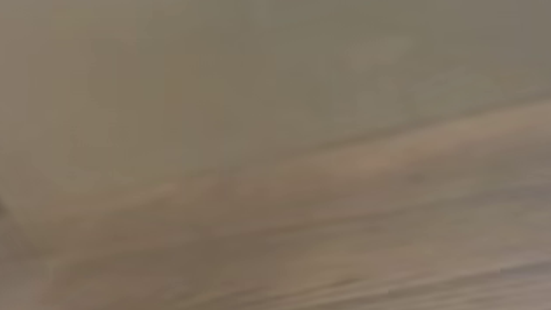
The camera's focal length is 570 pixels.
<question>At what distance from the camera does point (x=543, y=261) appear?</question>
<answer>approx. 16.9 inches</answer>
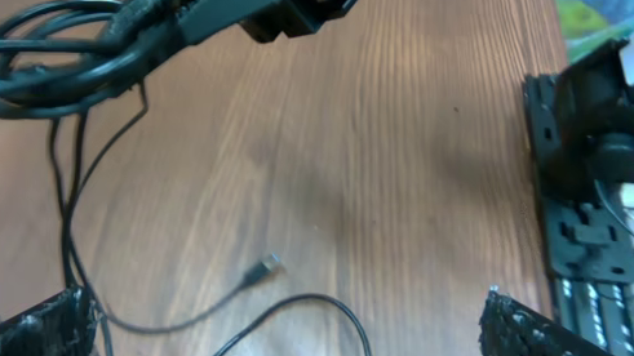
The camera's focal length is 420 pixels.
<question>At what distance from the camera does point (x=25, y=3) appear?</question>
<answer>approx. 25.4 inches</answer>
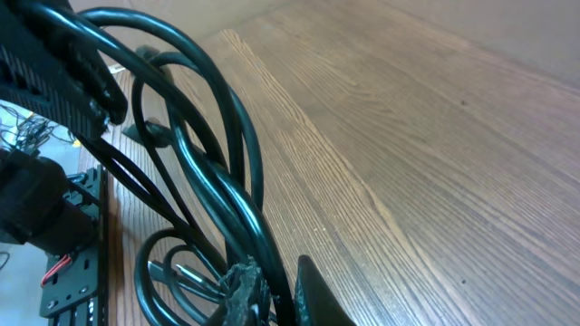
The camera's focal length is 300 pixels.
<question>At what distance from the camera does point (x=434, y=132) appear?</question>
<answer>approx. 17.6 inches</answer>
